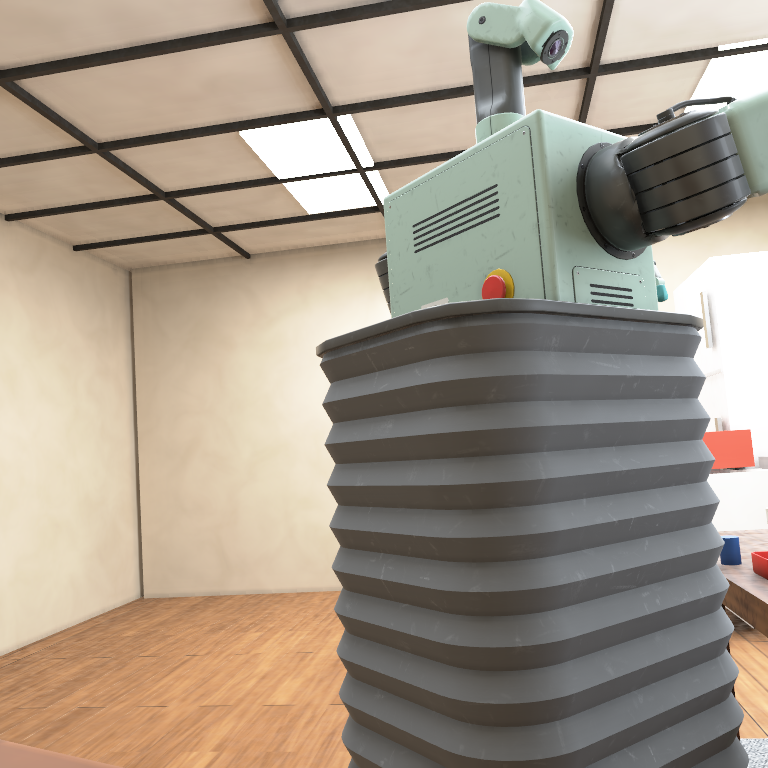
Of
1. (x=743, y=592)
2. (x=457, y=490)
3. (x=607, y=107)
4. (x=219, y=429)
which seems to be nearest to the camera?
(x=457, y=490)

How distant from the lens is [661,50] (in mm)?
3048

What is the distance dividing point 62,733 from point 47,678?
0.88 meters

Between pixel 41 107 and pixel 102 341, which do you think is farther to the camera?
pixel 102 341

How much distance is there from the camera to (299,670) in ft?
11.02

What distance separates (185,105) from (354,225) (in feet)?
6.52

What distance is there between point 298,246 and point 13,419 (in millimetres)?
2353

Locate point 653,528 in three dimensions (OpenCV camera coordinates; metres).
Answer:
(0.267, 0.143, 0.705)

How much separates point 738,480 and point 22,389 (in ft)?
13.42

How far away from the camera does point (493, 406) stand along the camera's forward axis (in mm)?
625

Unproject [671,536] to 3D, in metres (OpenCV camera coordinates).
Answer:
(0.293, 0.155, 0.724)

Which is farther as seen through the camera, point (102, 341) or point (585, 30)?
point (102, 341)

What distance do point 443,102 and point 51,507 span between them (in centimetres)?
345.9

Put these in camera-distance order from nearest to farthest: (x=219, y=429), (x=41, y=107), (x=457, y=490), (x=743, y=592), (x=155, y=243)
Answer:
(x=457, y=490) < (x=743, y=592) < (x=41, y=107) < (x=155, y=243) < (x=219, y=429)

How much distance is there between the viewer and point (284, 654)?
3.65 metres

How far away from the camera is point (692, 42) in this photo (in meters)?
3.00

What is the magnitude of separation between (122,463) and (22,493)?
1.16 meters

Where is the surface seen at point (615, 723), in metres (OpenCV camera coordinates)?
(0.206, 0.303, 0.634)

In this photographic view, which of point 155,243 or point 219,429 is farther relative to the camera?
point 219,429

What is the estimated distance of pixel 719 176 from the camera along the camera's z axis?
2.118 feet

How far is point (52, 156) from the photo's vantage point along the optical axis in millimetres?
3570

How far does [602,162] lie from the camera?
28.04 inches

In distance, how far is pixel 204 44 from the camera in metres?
2.71
